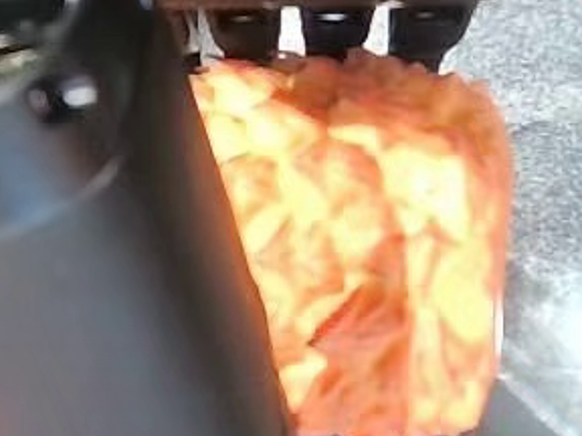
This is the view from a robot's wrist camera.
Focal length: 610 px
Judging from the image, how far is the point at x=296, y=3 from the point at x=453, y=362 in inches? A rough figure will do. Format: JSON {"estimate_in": 2}
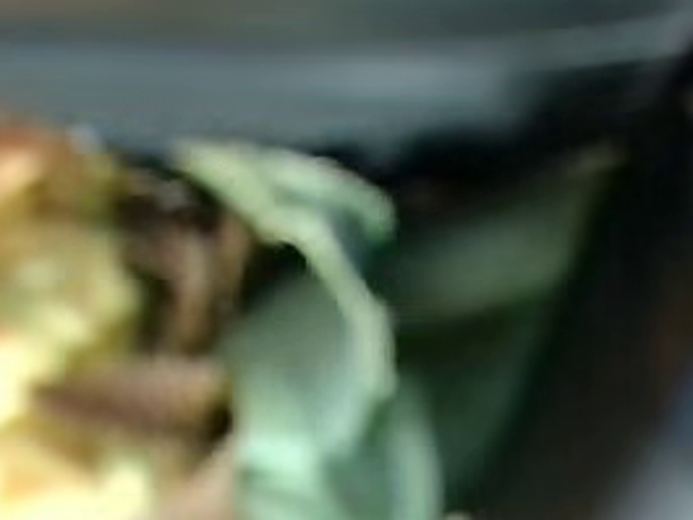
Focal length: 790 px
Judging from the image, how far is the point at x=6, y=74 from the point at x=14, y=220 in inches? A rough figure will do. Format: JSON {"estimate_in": 2}
